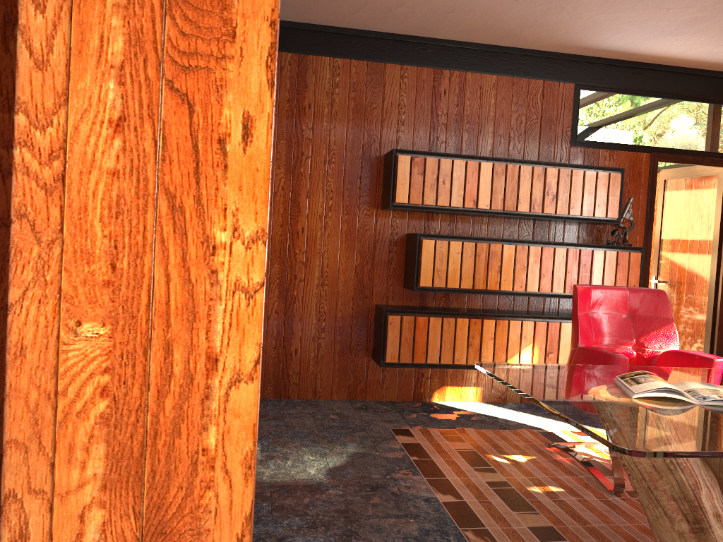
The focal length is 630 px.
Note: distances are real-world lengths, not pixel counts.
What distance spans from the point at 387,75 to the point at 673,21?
1812mm

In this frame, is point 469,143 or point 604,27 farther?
point 469,143

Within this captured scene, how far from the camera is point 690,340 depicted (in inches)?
203

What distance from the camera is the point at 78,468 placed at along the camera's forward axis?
858mm

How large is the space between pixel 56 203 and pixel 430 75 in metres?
3.91

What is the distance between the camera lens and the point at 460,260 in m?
4.22

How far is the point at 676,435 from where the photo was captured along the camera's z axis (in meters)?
1.72

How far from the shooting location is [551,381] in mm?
2357

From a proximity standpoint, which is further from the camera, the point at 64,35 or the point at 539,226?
the point at 539,226

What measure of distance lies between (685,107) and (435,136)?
6.52 ft

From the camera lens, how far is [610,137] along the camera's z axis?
4.68 meters

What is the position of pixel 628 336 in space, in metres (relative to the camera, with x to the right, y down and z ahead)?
(1.51, 0.37, 3.54)

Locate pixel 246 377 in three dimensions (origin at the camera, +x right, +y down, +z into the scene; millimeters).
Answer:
(-164, 151, 889)

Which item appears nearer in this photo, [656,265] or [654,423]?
[654,423]

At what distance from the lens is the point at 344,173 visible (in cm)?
435

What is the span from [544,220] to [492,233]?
1.24 ft

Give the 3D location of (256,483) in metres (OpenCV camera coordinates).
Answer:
(-0.48, 0.96, 2.84)

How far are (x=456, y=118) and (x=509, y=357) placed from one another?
172 cm

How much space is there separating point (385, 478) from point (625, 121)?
10.8 feet

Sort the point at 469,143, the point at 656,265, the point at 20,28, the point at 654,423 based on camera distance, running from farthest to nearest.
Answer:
the point at 656,265
the point at 469,143
the point at 654,423
the point at 20,28

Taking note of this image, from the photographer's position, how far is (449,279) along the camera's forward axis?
4.18 m

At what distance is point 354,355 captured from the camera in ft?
14.5

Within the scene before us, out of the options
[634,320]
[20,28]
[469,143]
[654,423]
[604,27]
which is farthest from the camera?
[469,143]
